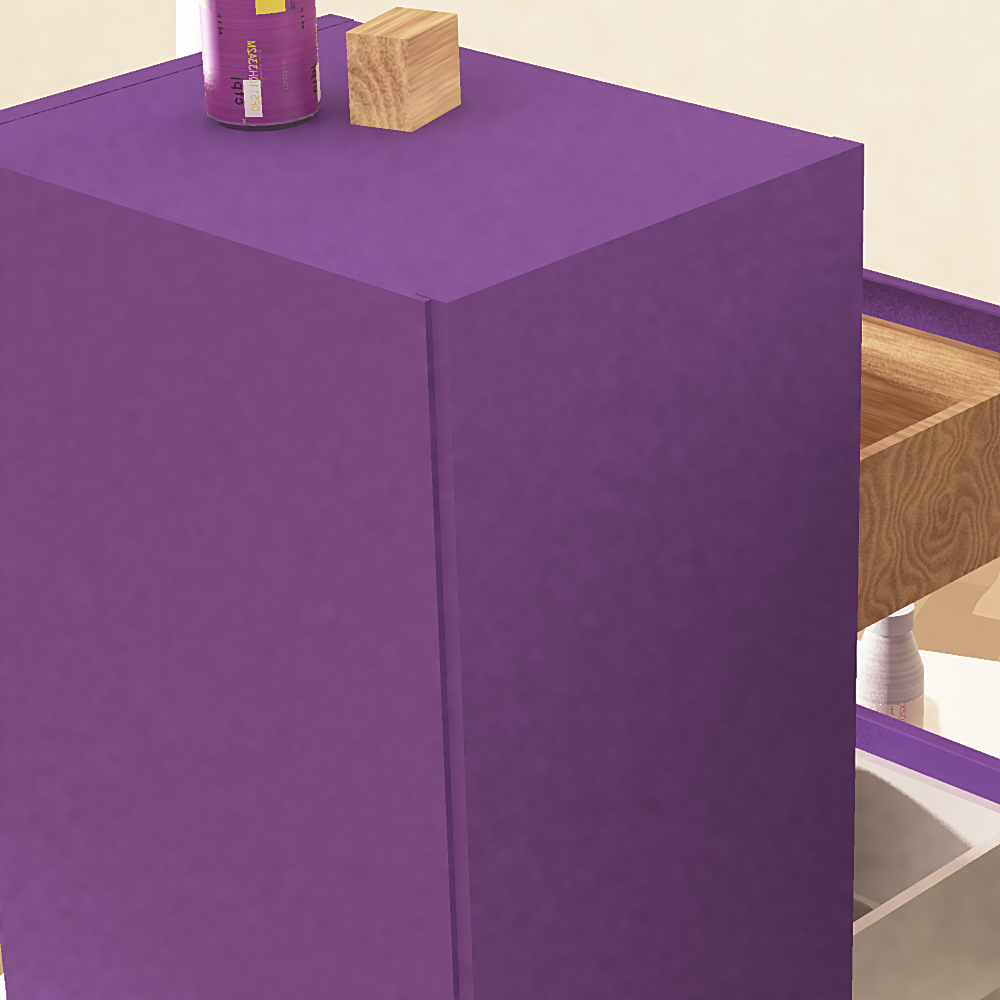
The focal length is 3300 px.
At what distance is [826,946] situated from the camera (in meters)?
1.617

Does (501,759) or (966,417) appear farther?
(966,417)

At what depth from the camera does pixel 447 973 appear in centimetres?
142.8

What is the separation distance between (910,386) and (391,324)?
0.495m

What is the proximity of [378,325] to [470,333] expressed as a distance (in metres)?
0.039

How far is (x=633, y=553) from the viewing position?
1425 mm

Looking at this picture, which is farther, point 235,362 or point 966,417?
point 966,417

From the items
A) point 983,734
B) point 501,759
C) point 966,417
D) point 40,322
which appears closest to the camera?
point 501,759

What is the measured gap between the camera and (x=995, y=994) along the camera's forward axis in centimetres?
183.0

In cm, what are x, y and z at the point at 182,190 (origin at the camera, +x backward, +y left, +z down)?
(-143.7, 13.8, -13.5)

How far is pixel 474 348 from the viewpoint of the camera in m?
1.316

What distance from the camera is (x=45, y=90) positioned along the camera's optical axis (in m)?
4.817

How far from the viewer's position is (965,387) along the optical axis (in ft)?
5.622

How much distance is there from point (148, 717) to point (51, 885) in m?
0.152

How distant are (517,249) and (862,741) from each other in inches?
23.49

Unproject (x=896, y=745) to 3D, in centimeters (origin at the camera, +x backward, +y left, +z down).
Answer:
(-184.6, -22.2, 13.7)

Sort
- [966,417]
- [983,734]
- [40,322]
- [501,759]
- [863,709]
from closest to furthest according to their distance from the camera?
[501,759], [40,322], [966,417], [863,709], [983,734]

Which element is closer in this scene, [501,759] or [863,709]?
[501,759]

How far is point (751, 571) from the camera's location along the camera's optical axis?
1490mm

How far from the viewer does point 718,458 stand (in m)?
1.451

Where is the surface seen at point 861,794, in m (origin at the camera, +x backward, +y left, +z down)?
(-1.866, -0.204, 0.166)

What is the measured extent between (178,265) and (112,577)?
178 millimetres

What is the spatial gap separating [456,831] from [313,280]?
24.3cm
